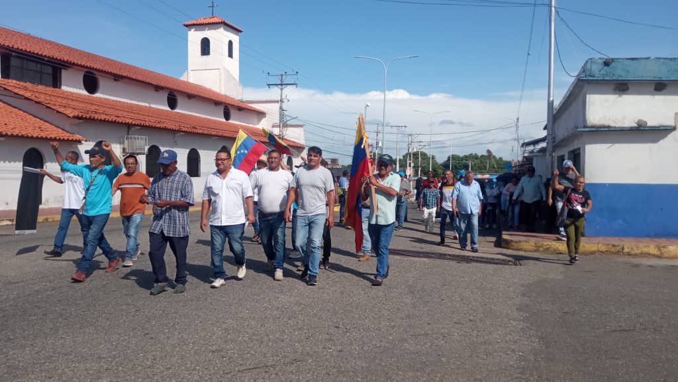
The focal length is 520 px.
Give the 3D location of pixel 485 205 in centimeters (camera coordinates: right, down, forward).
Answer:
(467, 45, 1667)

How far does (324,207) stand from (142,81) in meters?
26.4

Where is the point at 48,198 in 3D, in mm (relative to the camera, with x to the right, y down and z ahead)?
(-12406, 325, 22375)

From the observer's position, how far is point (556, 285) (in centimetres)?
751

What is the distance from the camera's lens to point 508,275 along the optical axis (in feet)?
26.9

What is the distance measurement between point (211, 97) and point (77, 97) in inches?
482

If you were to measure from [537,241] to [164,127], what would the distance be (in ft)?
70.7

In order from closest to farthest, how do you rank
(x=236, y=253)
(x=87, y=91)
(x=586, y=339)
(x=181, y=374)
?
(x=181, y=374)
(x=586, y=339)
(x=236, y=253)
(x=87, y=91)

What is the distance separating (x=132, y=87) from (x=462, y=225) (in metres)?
24.9

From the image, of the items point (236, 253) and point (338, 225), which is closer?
point (236, 253)

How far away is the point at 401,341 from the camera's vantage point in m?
4.73

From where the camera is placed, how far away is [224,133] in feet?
109

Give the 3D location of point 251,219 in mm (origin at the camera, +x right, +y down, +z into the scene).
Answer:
(-1125, 372, 6766)

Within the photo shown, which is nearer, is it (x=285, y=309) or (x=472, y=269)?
(x=285, y=309)

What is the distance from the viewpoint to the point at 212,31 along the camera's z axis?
4650 centimetres

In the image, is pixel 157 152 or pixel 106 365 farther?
pixel 157 152

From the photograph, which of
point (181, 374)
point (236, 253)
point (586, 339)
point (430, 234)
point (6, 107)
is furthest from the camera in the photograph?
point (6, 107)

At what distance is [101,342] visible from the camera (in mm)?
4523

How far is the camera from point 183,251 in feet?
20.9

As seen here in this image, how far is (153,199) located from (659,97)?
11053 millimetres

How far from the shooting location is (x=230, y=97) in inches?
1705

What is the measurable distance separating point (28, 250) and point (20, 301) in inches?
171

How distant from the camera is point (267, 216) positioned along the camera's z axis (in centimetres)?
732
